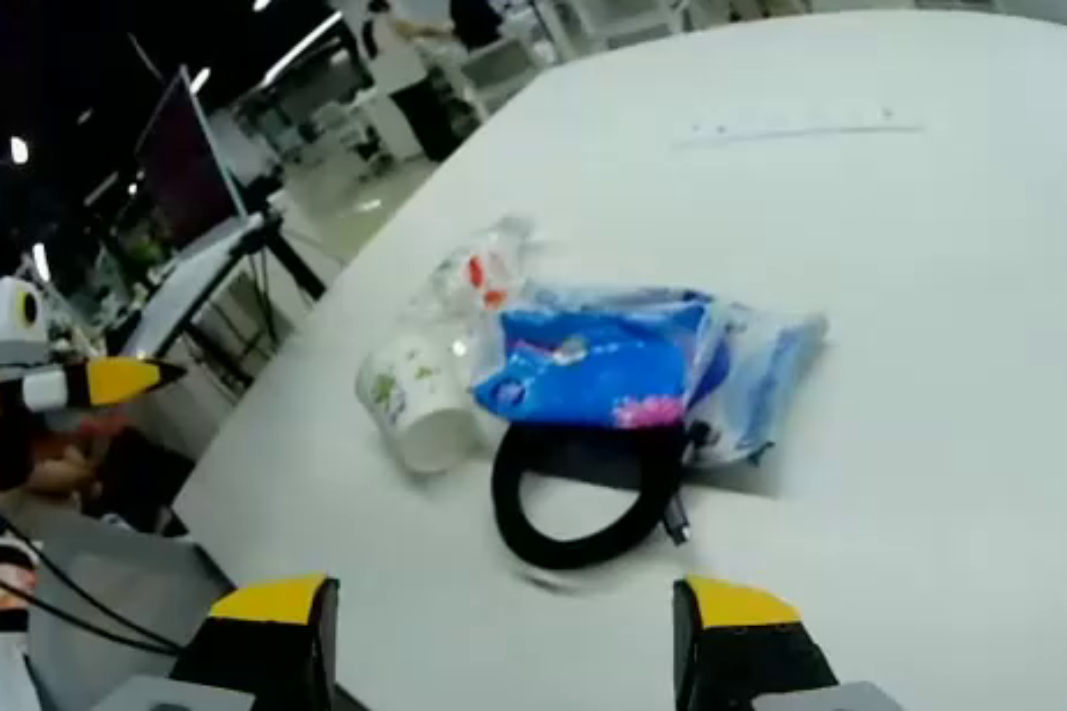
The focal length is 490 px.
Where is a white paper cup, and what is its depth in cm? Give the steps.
Pixel: (410, 392)
Edges: (387, 344), (448, 466)
Size in pixels = √((448 − 387)² + (466 − 344)²) = 136 px
True size ≈ 9.4 cm
Distance = focal length × true size / size in pixels = 490 × 9.4 / 136 = 33.9 cm
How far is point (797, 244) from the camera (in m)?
0.305
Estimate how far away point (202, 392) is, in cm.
121.0
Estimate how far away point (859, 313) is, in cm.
24.0
